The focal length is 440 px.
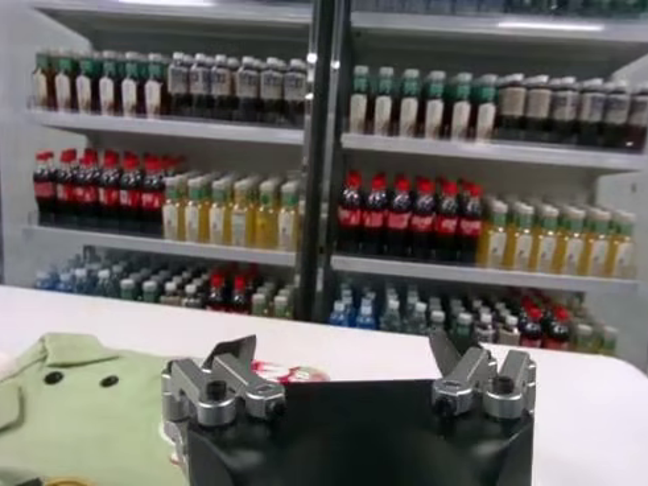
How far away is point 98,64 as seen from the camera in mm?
1356

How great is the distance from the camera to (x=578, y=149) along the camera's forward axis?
1220 mm

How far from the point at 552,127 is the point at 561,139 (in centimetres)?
4.5

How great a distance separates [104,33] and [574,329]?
1858 millimetres

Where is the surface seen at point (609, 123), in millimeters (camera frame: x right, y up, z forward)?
(806, 337, 1212)

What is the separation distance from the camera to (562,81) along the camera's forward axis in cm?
122.0

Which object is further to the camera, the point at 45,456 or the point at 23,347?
the point at 23,347

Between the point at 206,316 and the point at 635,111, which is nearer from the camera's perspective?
the point at 206,316

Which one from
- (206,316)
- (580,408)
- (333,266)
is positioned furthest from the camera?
(333,266)

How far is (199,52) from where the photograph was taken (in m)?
1.60

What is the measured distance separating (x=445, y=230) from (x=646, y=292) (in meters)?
0.57

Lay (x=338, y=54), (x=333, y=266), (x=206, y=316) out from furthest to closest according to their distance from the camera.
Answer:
(x=333, y=266) → (x=338, y=54) → (x=206, y=316)

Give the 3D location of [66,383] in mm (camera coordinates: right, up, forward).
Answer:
(-246, -134, 420)

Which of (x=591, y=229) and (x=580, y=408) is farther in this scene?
(x=591, y=229)

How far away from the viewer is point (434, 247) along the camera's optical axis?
1.30 meters

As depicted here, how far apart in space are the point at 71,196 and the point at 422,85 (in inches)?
44.60

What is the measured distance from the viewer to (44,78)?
4.493 feet

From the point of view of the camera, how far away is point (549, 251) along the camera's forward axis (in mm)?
1242

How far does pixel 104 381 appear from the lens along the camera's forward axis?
430 millimetres

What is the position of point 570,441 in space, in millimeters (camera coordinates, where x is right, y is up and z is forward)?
(223, -179, 384)

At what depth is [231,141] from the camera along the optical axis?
160.1 cm

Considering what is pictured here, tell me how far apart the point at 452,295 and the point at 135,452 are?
1.29m

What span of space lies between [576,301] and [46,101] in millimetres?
1830
